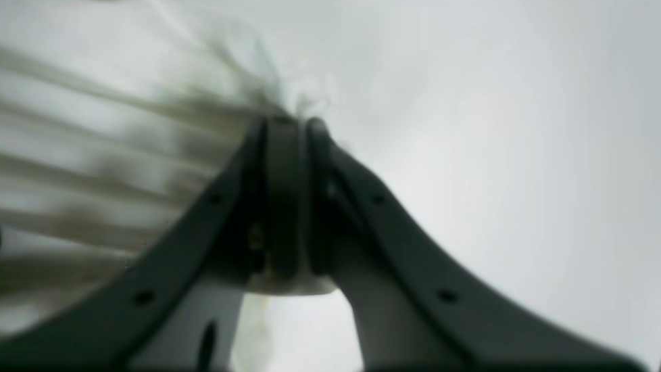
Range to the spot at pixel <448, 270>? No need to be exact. 3 in
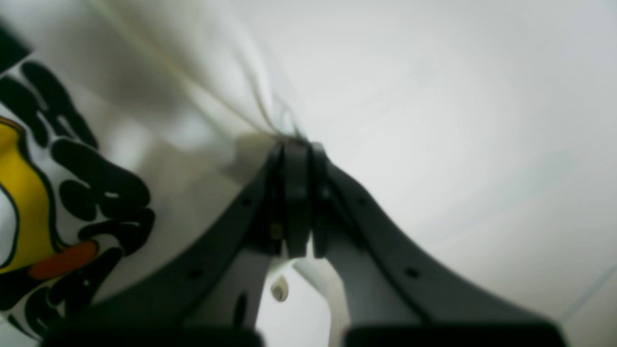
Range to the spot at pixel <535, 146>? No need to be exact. 18 in
